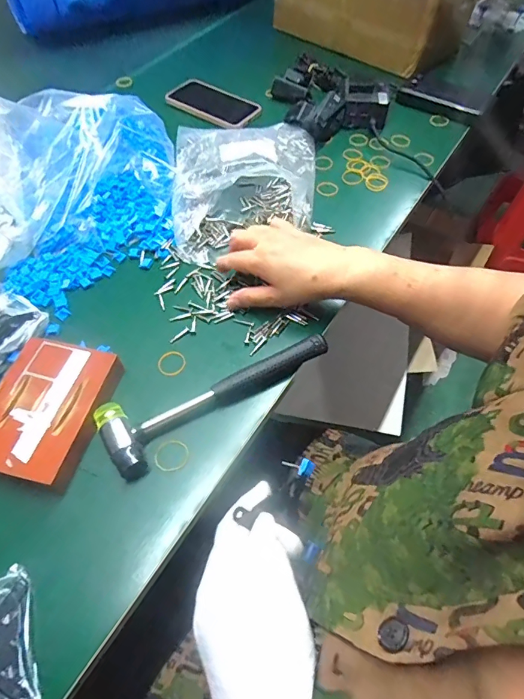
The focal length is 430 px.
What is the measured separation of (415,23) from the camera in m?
0.758

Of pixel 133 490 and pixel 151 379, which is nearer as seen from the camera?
pixel 133 490

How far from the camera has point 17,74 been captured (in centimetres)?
94.9

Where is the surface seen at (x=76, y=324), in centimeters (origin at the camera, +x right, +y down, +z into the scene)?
(-21.5, -2.9, 49.6)

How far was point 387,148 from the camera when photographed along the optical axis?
667mm

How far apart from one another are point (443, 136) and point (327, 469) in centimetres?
61.0

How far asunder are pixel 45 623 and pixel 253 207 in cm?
52.0

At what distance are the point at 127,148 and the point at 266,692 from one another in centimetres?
67.3

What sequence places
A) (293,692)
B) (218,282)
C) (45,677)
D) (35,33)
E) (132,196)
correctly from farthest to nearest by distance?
(35,33) → (132,196) → (218,282) → (45,677) → (293,692)

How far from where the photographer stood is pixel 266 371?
0.444 m

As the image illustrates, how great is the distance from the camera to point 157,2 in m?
0.952

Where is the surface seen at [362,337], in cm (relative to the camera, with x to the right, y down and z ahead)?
(18.7, -2.2, 79.7)

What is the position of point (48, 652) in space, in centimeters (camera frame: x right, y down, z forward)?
(-16.3, 23.1, 32.6)

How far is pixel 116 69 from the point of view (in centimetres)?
101.9

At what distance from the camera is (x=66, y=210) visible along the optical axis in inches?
22.44

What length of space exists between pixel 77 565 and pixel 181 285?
1.034 feet

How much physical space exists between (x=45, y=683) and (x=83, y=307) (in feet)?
1.179

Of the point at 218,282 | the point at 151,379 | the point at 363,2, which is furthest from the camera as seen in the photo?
the point at 363,2

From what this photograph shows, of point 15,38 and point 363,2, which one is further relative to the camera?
point 15,38

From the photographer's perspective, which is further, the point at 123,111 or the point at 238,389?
the point at 123,111

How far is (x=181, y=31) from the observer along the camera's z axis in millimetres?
1010

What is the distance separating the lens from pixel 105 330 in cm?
49.6

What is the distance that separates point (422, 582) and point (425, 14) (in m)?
0.853
